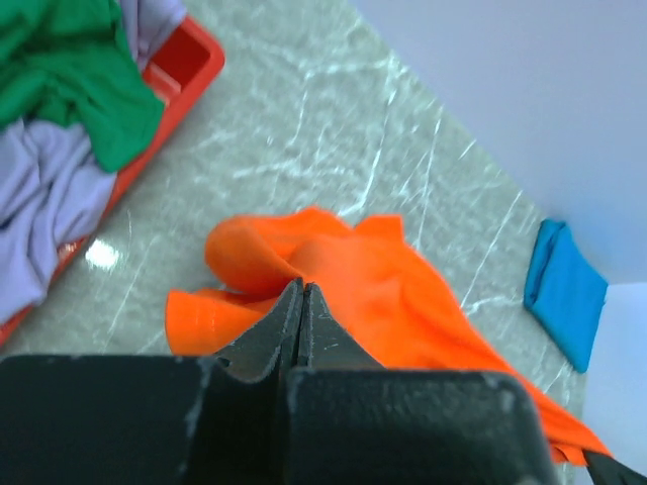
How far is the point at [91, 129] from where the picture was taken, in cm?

Its depth is about 30.1 centimeters.

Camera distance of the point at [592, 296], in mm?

Estimated at 795 millimeters.

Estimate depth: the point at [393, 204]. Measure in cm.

I'd estimate 56.0 centimeters.

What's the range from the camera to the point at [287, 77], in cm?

Roughly 49.2 centimeters.

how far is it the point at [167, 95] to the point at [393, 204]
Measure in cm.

Looks like 31.9 centimeters.

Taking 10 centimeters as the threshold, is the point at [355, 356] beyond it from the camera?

No

